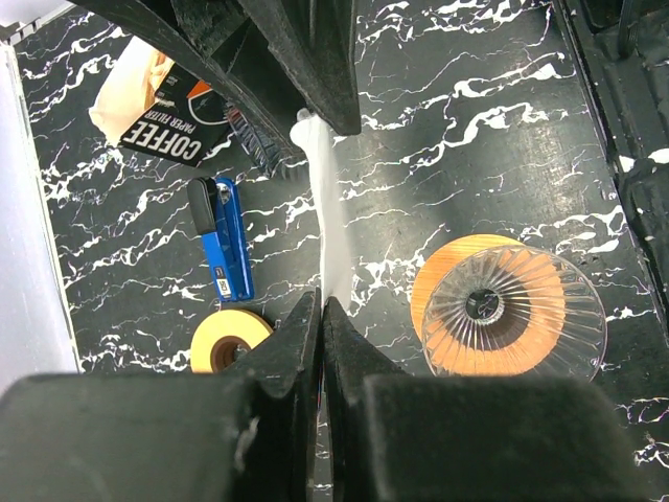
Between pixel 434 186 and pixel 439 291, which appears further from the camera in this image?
pixel 434 186

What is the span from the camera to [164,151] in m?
0.461

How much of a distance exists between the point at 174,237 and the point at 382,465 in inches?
21.58

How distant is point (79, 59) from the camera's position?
0.591 metres

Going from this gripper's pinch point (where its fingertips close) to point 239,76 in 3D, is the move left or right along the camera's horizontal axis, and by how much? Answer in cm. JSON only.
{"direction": "left", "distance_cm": 3.1}

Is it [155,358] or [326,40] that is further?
[155,358]

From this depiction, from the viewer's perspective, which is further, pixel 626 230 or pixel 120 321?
pixel 120 321

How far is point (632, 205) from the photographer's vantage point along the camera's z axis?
0.375 metres

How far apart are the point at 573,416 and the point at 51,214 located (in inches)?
28.56

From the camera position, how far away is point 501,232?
0.410 meters

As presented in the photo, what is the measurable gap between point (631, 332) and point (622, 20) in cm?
28.6

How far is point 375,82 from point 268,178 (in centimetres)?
16.4

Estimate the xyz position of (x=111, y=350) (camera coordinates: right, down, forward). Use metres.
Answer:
(-0.304, 0.137, 0.573)

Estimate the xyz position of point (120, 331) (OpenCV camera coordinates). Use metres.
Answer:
(-0.287, 0.108, 0.567)

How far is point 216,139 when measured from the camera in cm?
51.2

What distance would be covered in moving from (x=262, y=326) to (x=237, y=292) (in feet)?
0.164

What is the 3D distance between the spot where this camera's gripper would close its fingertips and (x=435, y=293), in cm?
15.8

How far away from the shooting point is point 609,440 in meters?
0.030

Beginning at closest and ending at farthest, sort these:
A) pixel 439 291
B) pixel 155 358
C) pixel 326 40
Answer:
1. pixel 326 40
2. pixel 439 291
3. pixel 155 358

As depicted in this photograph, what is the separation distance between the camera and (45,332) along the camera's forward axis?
0.589m

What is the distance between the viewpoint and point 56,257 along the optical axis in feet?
1.990

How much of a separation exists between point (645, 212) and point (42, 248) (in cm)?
76.3

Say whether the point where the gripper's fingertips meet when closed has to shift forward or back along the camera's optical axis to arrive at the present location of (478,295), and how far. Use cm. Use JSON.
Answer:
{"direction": "forward", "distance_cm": 13.2}

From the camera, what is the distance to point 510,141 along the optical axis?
40.7 centimetres

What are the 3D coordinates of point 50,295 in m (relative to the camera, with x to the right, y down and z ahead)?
(-0.414, 0.062, 0.607)

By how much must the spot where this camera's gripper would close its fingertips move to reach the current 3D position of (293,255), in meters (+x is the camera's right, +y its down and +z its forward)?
(-0.038, -0.017, 0.333)

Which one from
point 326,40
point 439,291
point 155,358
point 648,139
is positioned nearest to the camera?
point 326,40
